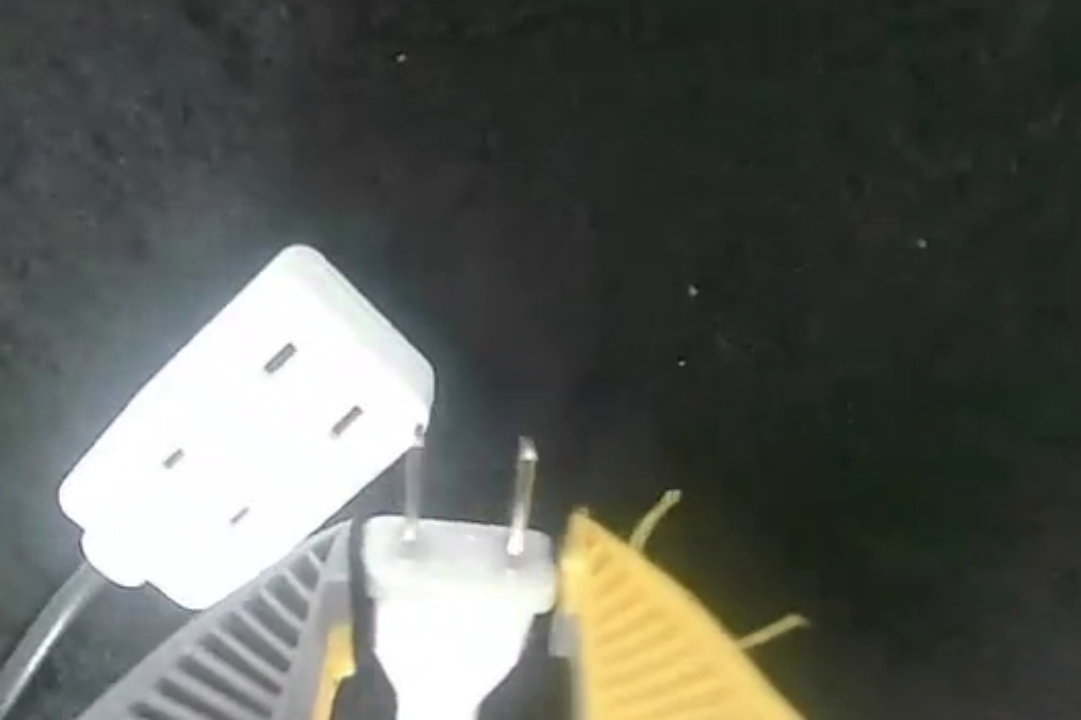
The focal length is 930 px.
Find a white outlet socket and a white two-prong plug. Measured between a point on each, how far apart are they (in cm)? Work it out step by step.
White outlet socket: at (254, 426), depth ≈ 13.5 cm
White two-prong plug: at (445, 632), depth ≈ 12.8 cm
Offset in the image plane ≈ 3.9 cm
Depth offset = 13.5 − 12.8 = 0.7 cm
Straight-line distance = √(offset in the image plane² + depth offset²) = √(3.9² + 0.7²) = 4.0 cm
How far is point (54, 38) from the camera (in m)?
0.137
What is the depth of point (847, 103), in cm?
14.0
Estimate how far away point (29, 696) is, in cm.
17.0
